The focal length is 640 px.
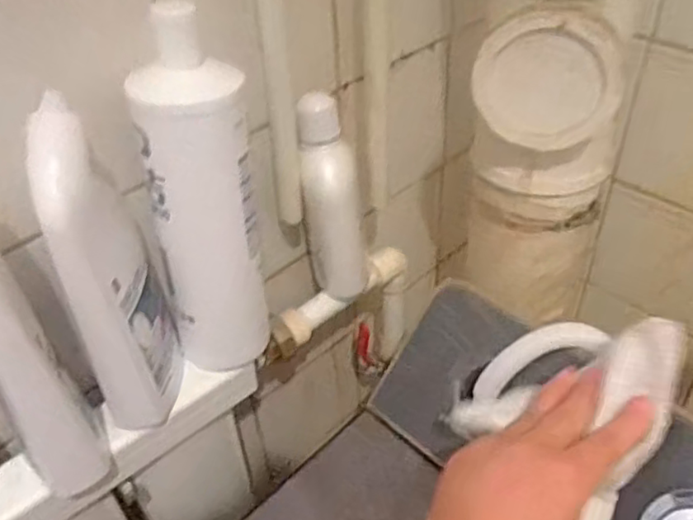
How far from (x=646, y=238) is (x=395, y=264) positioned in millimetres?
294

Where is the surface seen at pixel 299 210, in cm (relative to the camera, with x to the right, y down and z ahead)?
(-4.0, -4.2, 54.8)

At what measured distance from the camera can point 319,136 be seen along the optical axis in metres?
0.52

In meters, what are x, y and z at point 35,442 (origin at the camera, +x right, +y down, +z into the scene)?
(-0.196, 0.115, 0.404)

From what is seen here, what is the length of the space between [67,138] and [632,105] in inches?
21.33

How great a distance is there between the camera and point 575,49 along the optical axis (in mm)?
434

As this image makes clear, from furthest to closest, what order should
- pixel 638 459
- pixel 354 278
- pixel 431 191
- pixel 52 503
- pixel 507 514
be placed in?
1. pixel 431 191
2. pixel 354 278
3. pixel 52 503
4. pixel 638 459
5. pixel 507 514

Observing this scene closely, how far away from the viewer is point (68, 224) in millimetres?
362

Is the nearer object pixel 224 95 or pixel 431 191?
pixel 224 95

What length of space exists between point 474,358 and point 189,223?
0.24 meters

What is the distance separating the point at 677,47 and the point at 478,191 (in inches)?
8.96

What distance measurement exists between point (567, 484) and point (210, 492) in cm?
39.1

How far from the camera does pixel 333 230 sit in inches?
21.53

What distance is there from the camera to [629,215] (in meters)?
0.71

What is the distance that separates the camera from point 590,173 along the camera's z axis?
534 mm

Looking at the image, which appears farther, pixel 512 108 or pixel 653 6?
pixel 653 6

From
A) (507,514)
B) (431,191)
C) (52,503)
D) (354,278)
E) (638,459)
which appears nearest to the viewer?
(507,514)

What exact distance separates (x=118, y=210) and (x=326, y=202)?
0.17 m

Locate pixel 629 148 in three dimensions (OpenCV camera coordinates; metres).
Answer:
(0.299, -0.117, 0.675)

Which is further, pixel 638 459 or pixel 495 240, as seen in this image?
pixel 495 240

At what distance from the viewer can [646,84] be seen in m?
0.63

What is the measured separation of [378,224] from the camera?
716 millimetres

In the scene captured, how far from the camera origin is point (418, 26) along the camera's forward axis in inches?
24.28
